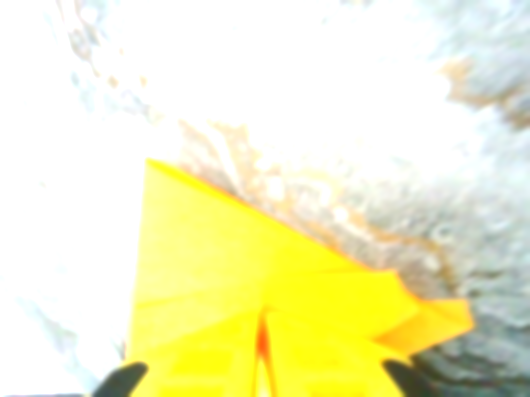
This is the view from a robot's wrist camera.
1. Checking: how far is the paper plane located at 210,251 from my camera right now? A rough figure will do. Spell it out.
ten centimetres
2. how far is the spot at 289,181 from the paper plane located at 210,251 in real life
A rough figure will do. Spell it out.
three centimetres
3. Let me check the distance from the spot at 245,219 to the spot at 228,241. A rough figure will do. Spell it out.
one centimetre
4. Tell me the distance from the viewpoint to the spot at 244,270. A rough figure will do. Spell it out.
nine centimetres
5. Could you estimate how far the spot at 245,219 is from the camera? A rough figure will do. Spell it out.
nine centimetres
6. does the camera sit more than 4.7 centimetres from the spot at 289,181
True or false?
true
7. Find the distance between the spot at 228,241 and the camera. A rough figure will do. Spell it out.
nine centimetres
